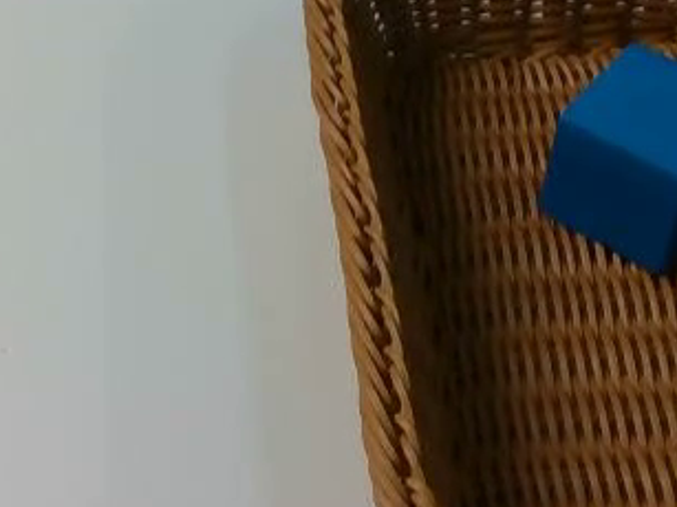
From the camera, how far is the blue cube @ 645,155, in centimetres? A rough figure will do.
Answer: 47
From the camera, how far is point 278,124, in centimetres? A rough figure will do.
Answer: 56
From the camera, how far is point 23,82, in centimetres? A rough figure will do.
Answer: 58
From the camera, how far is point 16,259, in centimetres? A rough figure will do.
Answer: 52
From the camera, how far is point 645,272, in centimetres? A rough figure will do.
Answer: 50
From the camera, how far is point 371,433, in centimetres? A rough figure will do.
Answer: 40
